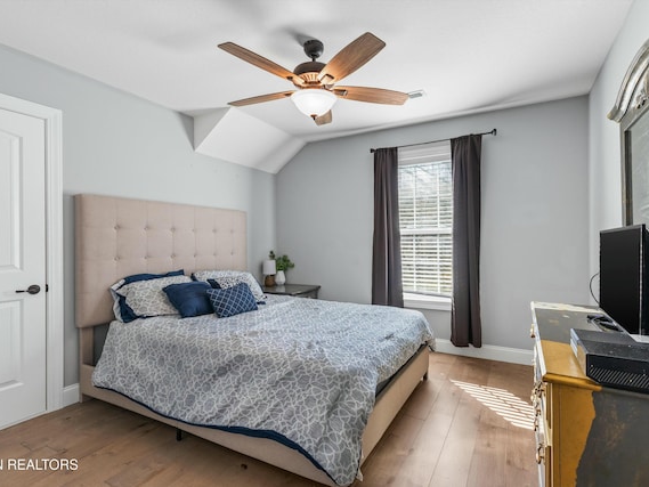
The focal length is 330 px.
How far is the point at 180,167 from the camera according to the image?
357cm

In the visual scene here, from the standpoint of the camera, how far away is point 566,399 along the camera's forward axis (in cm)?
90

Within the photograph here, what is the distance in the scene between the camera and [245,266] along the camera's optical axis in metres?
4.27

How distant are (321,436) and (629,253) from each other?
155 centimetres

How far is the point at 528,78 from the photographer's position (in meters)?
2.72

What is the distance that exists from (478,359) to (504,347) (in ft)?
0.98

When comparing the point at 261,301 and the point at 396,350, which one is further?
the point at 261,301

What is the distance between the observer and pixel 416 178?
3.92m

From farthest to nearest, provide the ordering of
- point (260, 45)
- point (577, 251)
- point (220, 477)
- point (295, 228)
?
1. point (295, 228)
2. point (577, 251)
3. point (260, 45)
4. point (220, 477)

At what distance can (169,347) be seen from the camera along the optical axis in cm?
227

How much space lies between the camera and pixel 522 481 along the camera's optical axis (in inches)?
67.2

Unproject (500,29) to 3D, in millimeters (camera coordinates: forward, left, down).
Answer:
(2092, -1140, -1389)

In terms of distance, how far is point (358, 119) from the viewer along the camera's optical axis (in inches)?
146

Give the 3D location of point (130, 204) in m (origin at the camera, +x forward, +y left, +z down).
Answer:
(3.02, 1.71, -0.34)

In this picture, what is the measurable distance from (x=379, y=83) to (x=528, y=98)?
151 centimetres

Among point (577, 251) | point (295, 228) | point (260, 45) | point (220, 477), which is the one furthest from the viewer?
point (295, 228)

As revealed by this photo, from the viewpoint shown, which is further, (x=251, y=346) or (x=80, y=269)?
(x=80, y=269)

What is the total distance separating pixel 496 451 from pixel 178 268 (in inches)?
122

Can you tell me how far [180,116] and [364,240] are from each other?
248 centimetres

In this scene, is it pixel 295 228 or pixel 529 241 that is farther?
pixel 295 228

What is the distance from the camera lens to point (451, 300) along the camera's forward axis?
367 cm

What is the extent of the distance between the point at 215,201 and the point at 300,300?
161 cm

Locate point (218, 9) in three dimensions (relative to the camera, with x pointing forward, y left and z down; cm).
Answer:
(197, 62, -137)
